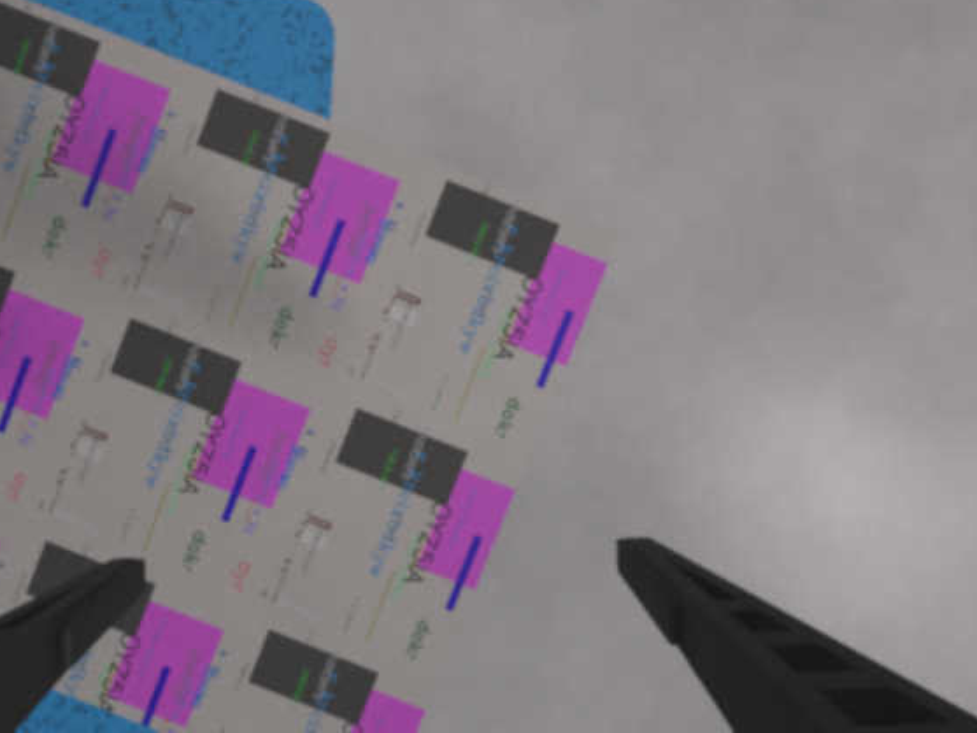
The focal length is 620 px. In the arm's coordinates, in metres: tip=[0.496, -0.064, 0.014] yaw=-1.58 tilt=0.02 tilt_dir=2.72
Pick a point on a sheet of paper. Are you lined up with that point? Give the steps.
Sheet of paper: pixel (183, 363)
Spot straight below the gripper: (402, 441)
Gap right in the image ≈ -0.071 m
Gap up in the image ≈ 0.028 m
Image right, in the arm's axes = (cos(yaw), sin(yaw)) = (cos(-1.58), sin(-1.58)) = (-0.009, -1.000)
Image up, in the arm's axes = (-sin(yaw), cos(yaw)) = (1.000, -0.009)
Move = gap right × image right + gap up × image up = -0.071 × (-0.009, -1.000) + 0.028 × (1.000, -0.009) = (0.029, 0.071) m
Goal = tip + move = (0.496, -0.064) + (0.029, 0.071) = (0.525, 0.007) m
Length of the move = √(0.029² + 0.071²) = 0.077 m
Lined up (within 0.02 m)? 0.077 ≥ 0.02, so no
